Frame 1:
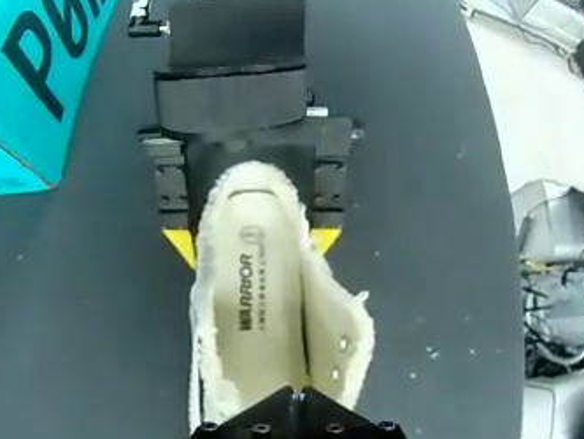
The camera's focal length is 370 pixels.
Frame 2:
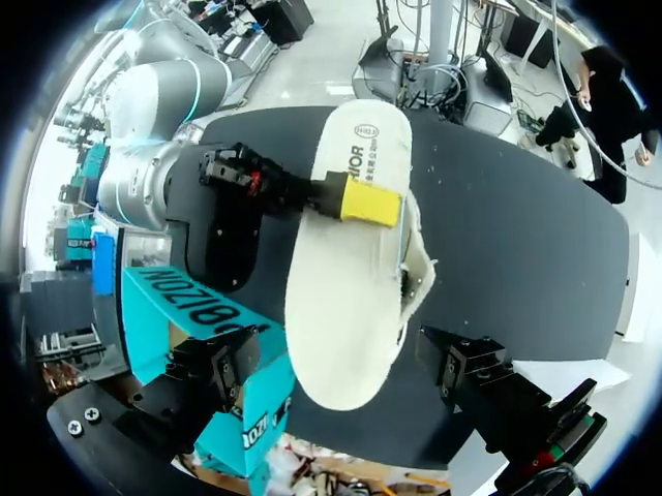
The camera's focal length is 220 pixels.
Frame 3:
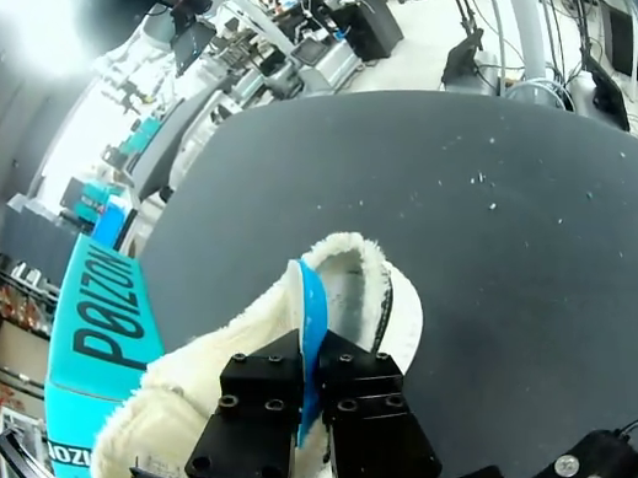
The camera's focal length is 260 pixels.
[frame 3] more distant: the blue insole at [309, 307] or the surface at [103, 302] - the surface at [103, 302]
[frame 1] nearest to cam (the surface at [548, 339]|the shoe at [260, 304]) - the shoe at [260, 304]
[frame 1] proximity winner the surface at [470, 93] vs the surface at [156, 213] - the surface at [156, 213]
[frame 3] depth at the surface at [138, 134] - 196.2 centimeters
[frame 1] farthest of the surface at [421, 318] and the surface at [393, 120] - the surface at [393, 120]
